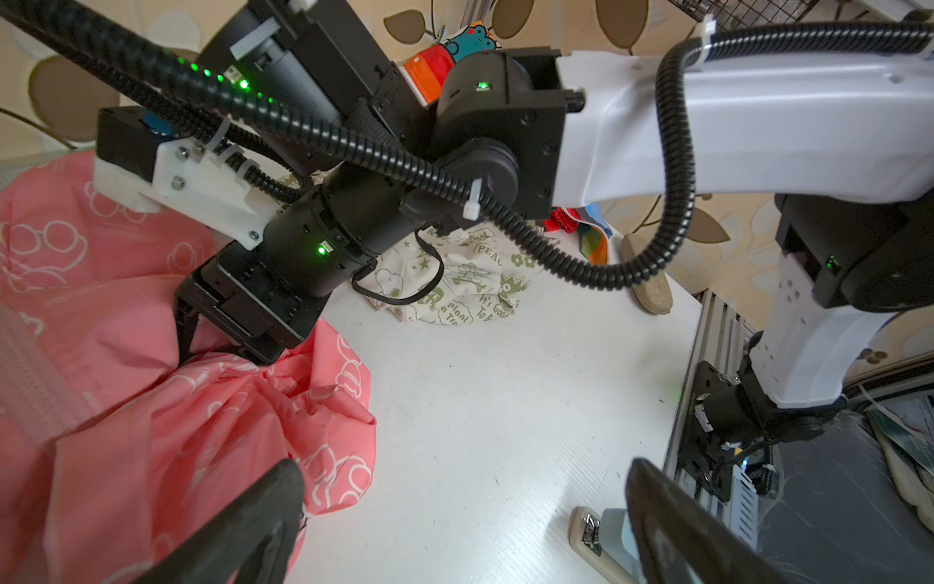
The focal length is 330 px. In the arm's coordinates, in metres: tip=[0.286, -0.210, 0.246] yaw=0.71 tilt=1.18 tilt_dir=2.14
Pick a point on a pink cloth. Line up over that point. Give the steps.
Pink cloth: at (163, 430)
Where the gripper would land: (366, 542)
Error right in the picture ≈ -0.147 m
Error up in the picture ≈ 0.050 m
Picture right, in the arm's axes = (cos(yaw), sin(yaw)) = (cos(0.71), sin(0.71)) = (0.758, 0.652)
Picture up, in the arm's axes = (-sin(yaw), cos(yaw)) = (-0.652, 0.758)
Move = error right · picture right + error up · picture up = -0.147 · (0.758, 0.652) + 0.050 · (-0.652, 0.758) = (-0.144, -0.058) m
Target = tip + move = (0.286, -0.210) + (-0.144, -0.058) = (0.142, -0.268) m
Distance to move = √((-0.144)² + (-0.058)²) = 0.155 m
Lined up to begin with (within 0.02 m)? 0.155 ≥ 0.02, so no
